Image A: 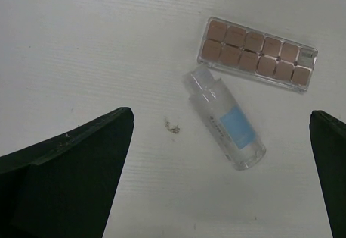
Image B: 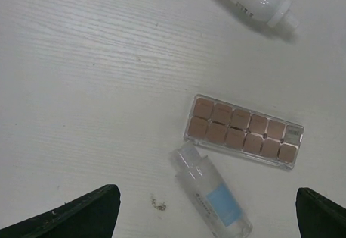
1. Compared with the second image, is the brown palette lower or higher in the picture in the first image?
higher
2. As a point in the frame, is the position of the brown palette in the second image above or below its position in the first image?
below
